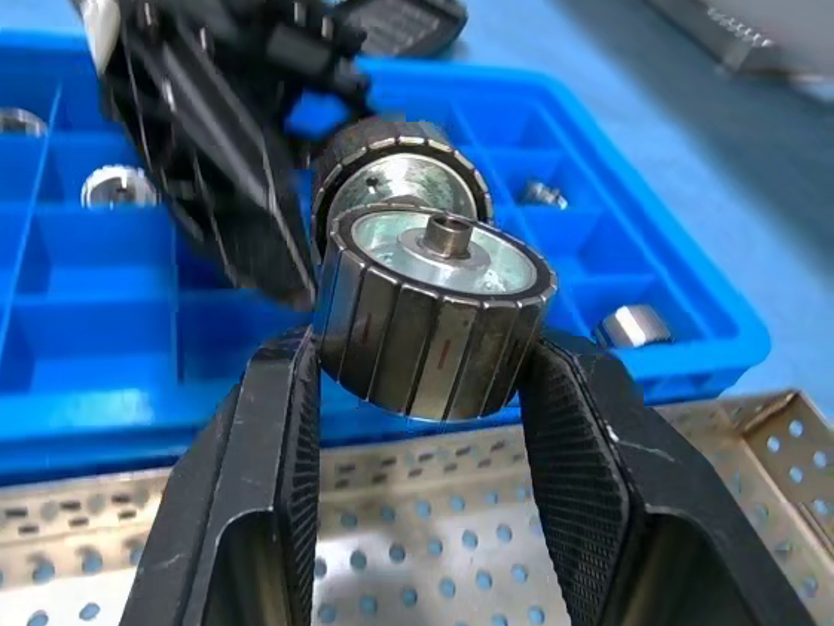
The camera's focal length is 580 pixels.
Operator: Can I get the width of the metal roller?
[A] 3.1 cm [B] 5.6 cm [C] 1.7 cm
Robot: [A] 3.1 cm
Operator: Depth to the metal roller, please.
[A] 7.9 cm [B] 13.7 cm [C] 4.5 cm
Robot: [A] 7.9 cm
